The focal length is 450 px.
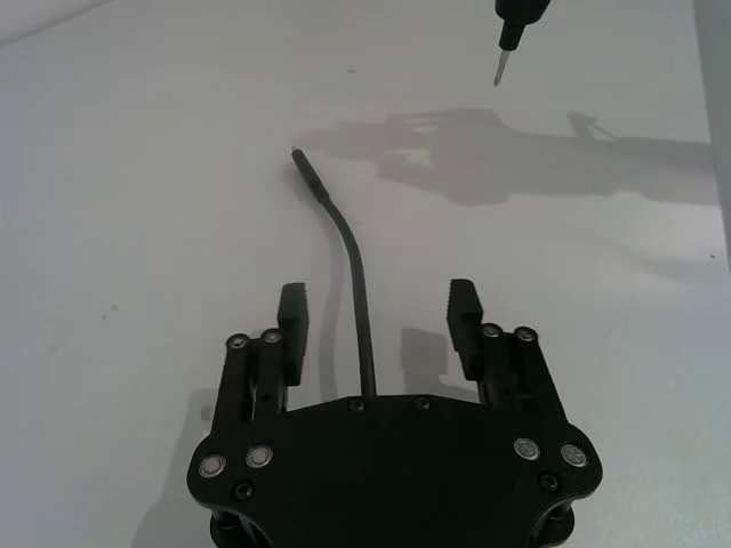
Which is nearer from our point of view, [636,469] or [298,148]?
[636,469]

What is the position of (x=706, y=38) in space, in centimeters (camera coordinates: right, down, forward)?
(32.9, -22.9, 42.9)

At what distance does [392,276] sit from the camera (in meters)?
0.22

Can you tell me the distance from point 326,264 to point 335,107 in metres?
0.14

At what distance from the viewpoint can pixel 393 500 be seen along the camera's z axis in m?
0.09

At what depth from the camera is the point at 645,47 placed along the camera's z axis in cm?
40.6

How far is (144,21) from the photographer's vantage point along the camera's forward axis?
38.3 centimetres

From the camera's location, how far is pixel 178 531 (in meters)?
0.15

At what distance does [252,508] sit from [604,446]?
5.28 inches

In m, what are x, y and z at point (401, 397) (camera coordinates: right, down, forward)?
(0.010, 0.032, 0.118)

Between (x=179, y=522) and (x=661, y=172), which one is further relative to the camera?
(x=661, y=172)

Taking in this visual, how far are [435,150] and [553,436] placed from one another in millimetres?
212

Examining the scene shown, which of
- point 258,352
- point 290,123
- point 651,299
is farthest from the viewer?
point 290,123

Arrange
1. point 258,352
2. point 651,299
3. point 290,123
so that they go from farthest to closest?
point 290,123, point 651,299, point 258,352

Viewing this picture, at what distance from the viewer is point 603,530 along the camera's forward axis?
0.15 meters

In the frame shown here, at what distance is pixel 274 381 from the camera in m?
0.14

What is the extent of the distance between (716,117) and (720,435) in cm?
27.2

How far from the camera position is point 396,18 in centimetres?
41.7

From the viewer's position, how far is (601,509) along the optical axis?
152mm

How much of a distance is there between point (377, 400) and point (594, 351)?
0.12 meters

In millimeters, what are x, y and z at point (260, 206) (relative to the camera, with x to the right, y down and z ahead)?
(-56, -38, 245)

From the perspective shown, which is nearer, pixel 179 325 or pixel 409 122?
pixel 179 325

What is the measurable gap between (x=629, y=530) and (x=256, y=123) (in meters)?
0.28
